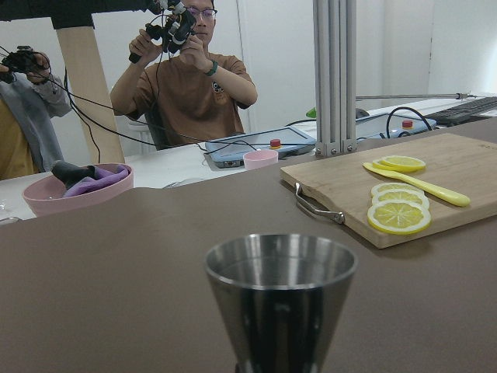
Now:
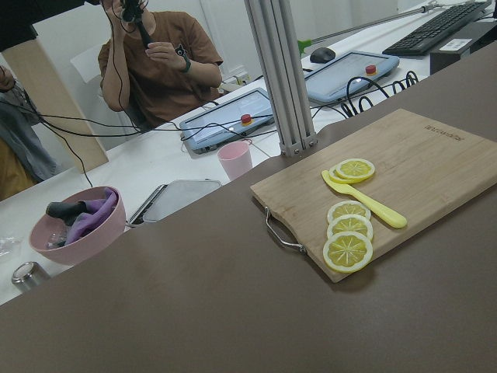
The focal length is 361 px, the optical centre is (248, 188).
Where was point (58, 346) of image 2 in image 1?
[19, 271]
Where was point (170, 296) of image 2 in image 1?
[170, 243]
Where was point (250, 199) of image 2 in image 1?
[278, 181]
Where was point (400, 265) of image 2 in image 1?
[462, 243]
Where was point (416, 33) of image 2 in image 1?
[452, 109]
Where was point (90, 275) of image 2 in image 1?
[80, 219]
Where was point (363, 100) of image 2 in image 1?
hidden
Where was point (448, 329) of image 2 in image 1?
out of view
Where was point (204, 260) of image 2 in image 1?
[217, 219]
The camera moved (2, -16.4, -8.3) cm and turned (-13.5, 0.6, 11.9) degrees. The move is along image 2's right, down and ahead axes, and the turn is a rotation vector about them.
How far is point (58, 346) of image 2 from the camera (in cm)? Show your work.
Match in image 1: (19, 271)
Lens distortion: small
With the camera's turn undone = (19, 271) rotated by (13.5, -0.6, -11.9) degrees = (36, 229)
Shift in y = 229 - 346 = -117 px
Pixels from centre = 229 - 188 = 41 px
Depth = (focal length · move down - pixels from centre · move ahead) / shift = (361 · (-16.4) - 41 · (-8.3)) / (-117) = (-5920.4 - (-340.3)) / (-117) = -5580.1 / (-117) = 47.7 cm
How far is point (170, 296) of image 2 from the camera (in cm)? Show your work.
Match in image 1: (170, 243)
Lens distortion: small
With the camera's turn undone = (170, 243) rotated by (13.5, -0.6, -11.9) degrees = (171, 173)
Shift in y = 173 - 296 = -123 px
Pixels from centre = 173 - 188 = -15 px
Depth = (focal length · move down - pixels from centre · move ahead) / shift = (361 · (-16.4) - (-15) · (-8.3)) / (-123) = (-5920.4 - 124.5) / (-123) = -6044.9 / (-123) = 49.1 cm
